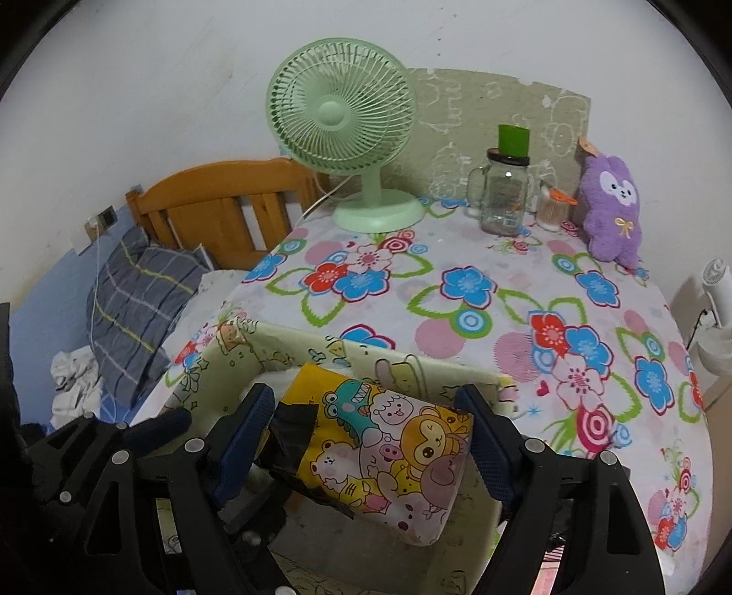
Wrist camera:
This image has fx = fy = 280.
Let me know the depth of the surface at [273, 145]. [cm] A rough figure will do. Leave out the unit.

57

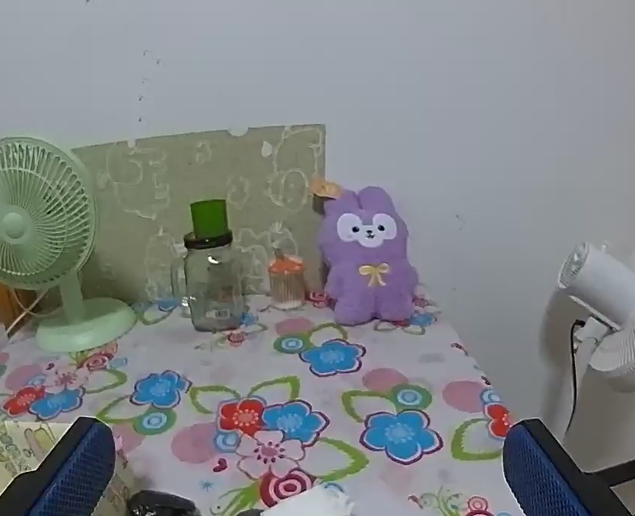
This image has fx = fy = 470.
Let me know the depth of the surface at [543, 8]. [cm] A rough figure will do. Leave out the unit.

69

